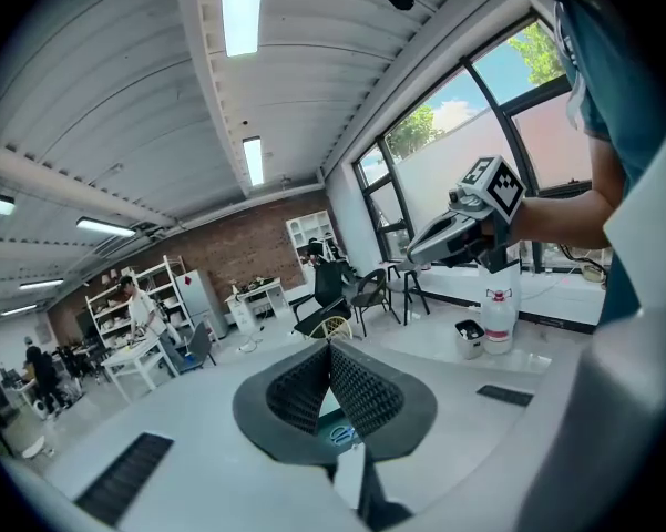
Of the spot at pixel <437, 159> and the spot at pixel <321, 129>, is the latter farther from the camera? Yes
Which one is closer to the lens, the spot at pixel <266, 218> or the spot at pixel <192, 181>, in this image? The spot at pixel <192, 181>
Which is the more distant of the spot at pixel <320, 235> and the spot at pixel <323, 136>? The spot at pixel <320, 235>
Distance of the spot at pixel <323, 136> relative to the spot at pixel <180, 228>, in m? About 3.68 m
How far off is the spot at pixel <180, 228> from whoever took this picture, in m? About 2.96 m
